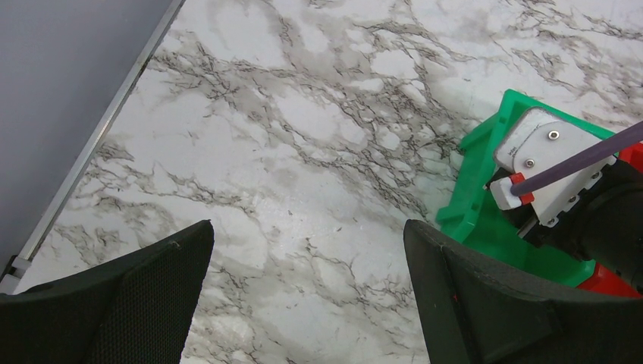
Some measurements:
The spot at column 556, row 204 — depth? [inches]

8.4 in

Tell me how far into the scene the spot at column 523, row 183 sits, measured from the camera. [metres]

0.196 m

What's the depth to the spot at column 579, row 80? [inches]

16.3 in

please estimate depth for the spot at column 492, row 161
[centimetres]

29.7 cm

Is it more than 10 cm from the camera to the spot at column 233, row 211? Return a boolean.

true

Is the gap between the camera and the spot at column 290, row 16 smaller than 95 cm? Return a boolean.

true

